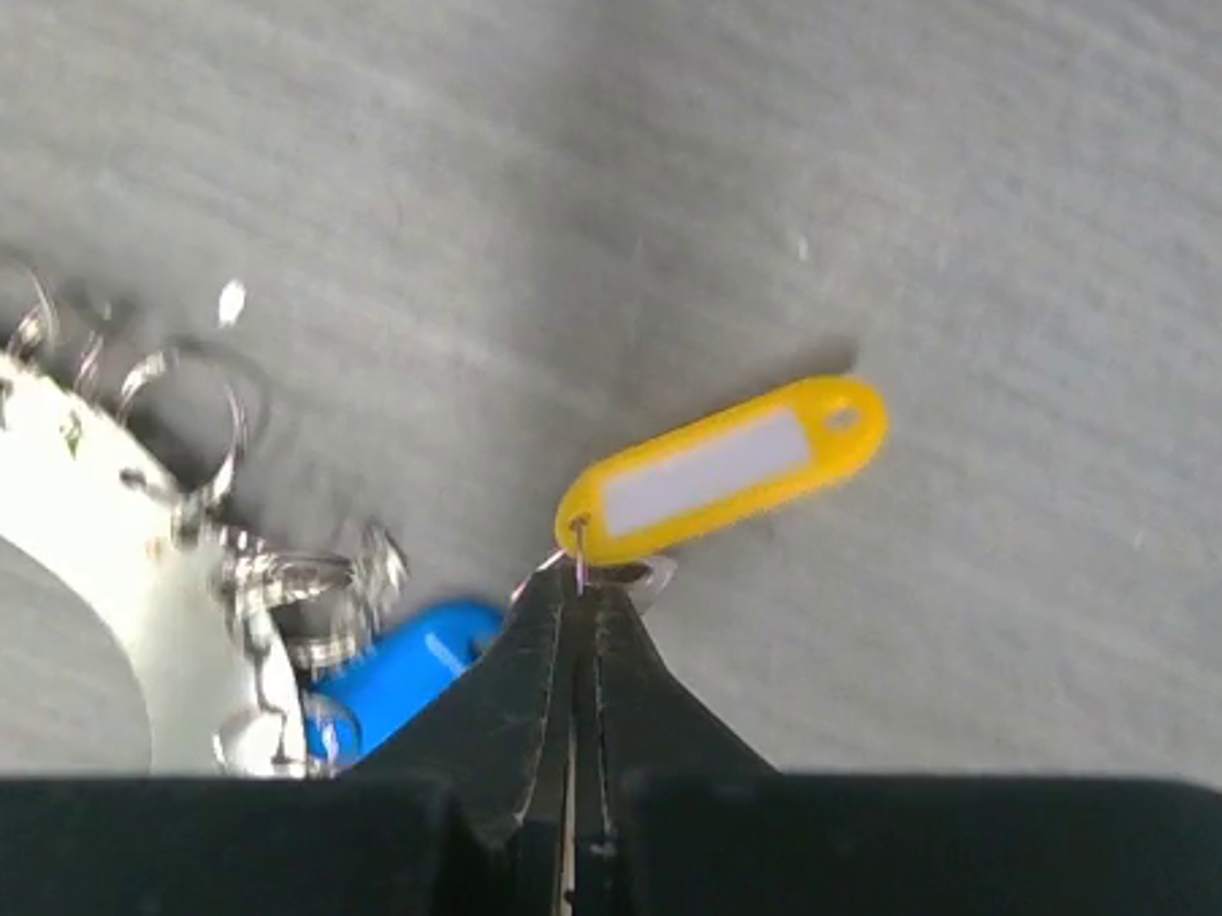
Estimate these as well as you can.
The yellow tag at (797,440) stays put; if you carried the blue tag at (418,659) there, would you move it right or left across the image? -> right
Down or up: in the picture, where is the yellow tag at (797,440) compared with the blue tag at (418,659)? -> up
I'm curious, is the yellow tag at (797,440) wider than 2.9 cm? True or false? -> false
